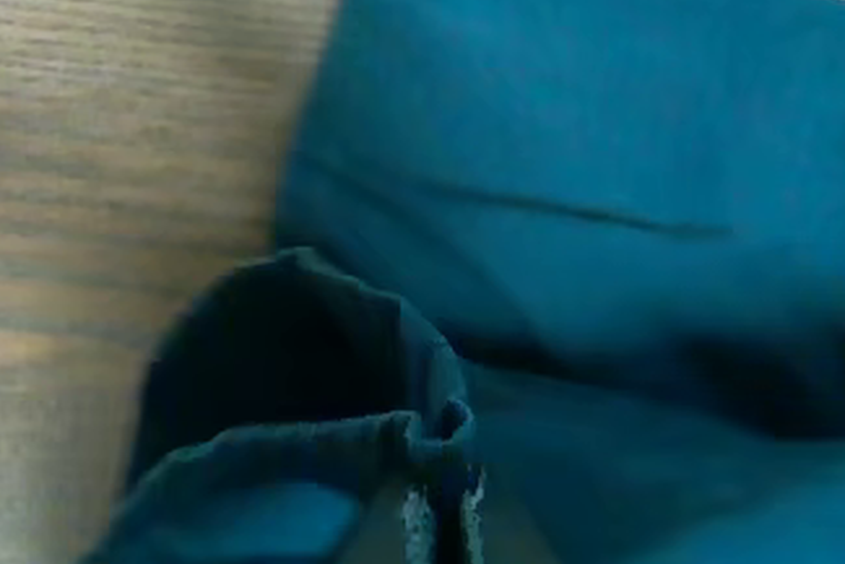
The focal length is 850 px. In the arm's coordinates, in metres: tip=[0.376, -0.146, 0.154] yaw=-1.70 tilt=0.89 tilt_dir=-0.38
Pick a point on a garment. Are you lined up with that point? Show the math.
Garment: pixel (729, 269)
Where the gripper would land if lowered vertically: (272, 532)
Offset right in the picture: about 0.158 m
Offset up in the picture: about 0.094 m
Picture right, in the arm's axes = (cos(yaw), sin(yaw)) = (cos(-1.70), sin(-1.70)) = (-0.129, -0.992)
Picture up, in the arm's axes = (-sin(yaw), cos(yaw)) = (0.992, -0.129)
Move = offset right * picture right + offset up * picture up = 0.158 * (-0.129, -0.992) + 0.094 * (0.992, -0.129) = (0.073, -0.169) m
Goal = tip + move = (0.376, -0.146) + (0.073, -0.169) = (0.449, -0.315) m
Length of the move = sqrt(0.073^2 + (-0.169)^2) = 0.184 m
Lined up (within 0.02 m)? 0.184 >= 0.02, so no
